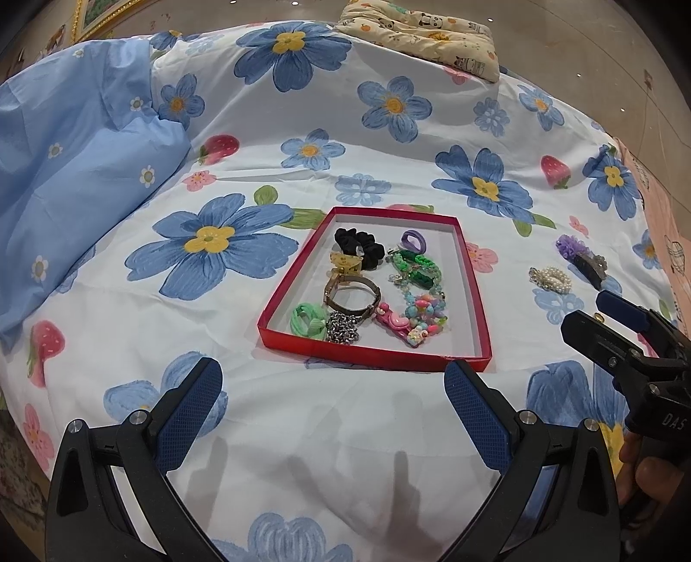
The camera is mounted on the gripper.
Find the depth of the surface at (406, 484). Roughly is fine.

12cm

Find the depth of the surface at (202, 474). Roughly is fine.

12cm

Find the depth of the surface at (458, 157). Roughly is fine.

56cm

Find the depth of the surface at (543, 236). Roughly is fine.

42cm

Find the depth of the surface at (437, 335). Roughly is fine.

25cm

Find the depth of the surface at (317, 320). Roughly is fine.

26cm

